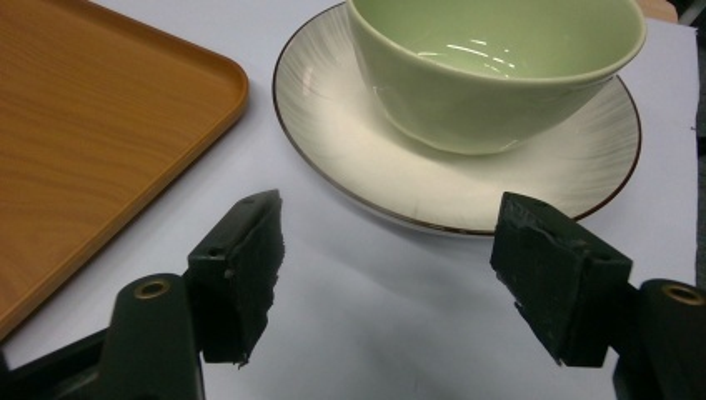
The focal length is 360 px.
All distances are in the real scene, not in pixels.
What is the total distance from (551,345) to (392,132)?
0.466ft

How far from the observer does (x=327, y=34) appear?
0.708ft

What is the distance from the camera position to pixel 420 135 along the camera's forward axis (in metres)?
0.169

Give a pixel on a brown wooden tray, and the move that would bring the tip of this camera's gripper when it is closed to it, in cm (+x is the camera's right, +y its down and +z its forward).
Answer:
(75,142), offset (-15.8, -3.7, 8.1)

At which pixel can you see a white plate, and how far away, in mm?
[375,157], 188 mm

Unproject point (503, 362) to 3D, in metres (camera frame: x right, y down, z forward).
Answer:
(0.059, 0.063, 0.140)

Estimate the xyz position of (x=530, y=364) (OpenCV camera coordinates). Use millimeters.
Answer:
(69, 64, 140)

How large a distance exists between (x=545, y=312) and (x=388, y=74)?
102 millimetres

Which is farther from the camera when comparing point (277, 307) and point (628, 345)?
point (277, 307)

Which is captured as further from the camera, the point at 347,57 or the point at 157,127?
the point at 347,57

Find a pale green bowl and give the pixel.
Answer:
[492, 67]

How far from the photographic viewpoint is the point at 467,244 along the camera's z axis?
169mm

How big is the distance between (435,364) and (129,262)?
136 millimetres

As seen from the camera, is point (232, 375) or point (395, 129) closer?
point (232, 375)

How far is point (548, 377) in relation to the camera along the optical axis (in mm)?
138

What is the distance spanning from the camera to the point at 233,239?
0.238 feet

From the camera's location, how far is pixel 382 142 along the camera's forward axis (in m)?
0.194

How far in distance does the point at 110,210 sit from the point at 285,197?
3.24 inches

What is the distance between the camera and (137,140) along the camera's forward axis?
195 mm

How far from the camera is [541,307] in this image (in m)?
0.078
